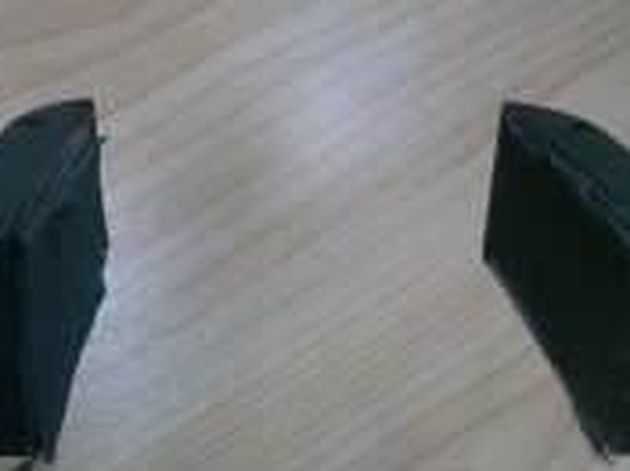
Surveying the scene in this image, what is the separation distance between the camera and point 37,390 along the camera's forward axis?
0.080 meters

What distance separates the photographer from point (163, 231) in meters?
0.156

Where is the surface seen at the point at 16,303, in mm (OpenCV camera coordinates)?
(-29, 7, 75)

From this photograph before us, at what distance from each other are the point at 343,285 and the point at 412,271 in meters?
0.018

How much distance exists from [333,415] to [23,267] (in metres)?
0.092

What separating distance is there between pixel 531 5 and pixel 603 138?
14.2 centimetres

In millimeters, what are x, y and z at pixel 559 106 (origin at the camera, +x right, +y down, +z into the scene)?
(66, -35, 215)

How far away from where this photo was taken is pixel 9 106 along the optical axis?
0.503 ft

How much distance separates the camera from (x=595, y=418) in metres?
0.093

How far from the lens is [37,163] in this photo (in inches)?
3.41

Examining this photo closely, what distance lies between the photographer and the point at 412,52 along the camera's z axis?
203mm

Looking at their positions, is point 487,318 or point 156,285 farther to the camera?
point 487,318

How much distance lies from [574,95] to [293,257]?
4.04 inches

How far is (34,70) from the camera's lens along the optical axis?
15.9 centimetres

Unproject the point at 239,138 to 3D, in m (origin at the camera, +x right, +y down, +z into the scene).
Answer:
(-0.017, -0.022, 0.172)

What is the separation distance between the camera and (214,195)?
164 mm

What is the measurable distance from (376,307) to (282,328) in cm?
2.2

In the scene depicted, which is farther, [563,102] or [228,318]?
[563,102]

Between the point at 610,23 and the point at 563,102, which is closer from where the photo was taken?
the point at 563,102

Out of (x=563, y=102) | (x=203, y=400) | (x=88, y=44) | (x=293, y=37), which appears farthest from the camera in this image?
(x=563, y=102)

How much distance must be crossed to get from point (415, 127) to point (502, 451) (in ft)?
0.249

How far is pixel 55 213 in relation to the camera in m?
0.083

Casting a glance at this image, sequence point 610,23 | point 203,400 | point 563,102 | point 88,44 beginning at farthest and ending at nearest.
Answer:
point 610,23 → point 563,102 → point 88,44 → point 203,400
